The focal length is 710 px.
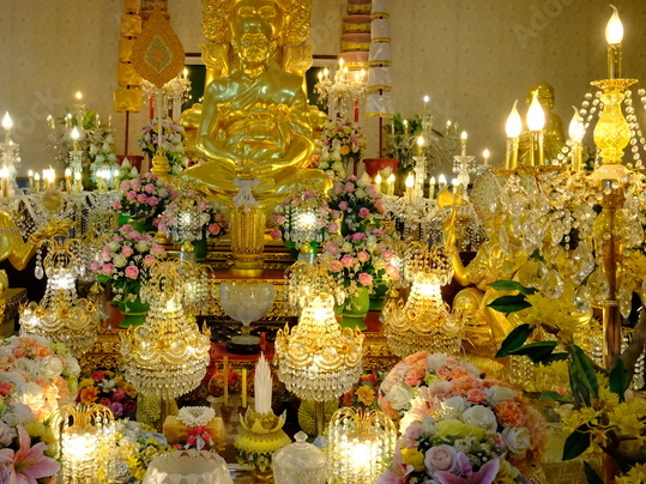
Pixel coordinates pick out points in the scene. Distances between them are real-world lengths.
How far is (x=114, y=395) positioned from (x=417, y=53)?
538 cm

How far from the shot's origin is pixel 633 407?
1.64m

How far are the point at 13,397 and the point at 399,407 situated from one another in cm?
118

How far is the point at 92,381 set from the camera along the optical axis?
2.92 metres

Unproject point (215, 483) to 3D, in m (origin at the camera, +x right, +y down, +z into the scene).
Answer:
(-0.33, 0.72, 2.12)

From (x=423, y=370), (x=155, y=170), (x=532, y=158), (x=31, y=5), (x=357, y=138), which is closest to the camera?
(x=532, y=158)

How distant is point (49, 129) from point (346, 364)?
5.29 metres

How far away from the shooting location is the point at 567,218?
207cm

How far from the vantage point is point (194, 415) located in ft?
8.42

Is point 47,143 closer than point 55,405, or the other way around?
point 55,405

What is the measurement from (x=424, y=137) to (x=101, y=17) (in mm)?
3497

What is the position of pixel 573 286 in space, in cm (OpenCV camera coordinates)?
(92, 16, 274)

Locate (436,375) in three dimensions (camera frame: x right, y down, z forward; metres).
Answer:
(0.33, 0.39, 2.16)

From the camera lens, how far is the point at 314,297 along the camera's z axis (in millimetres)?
2851

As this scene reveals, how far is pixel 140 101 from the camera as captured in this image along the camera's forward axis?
630cm

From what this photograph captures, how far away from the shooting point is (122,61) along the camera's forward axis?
6.21 metres

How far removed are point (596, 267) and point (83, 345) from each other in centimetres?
227

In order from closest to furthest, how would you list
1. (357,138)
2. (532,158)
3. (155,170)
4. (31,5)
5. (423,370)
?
(532,158)
(423,370)
(155,170)
(357,138)
(31,5)

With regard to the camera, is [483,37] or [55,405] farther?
[483,37]

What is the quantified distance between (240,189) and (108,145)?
8.87 ft

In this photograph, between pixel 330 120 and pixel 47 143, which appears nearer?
pixel 330 120

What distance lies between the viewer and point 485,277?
3.69 m

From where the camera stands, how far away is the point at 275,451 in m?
2.63
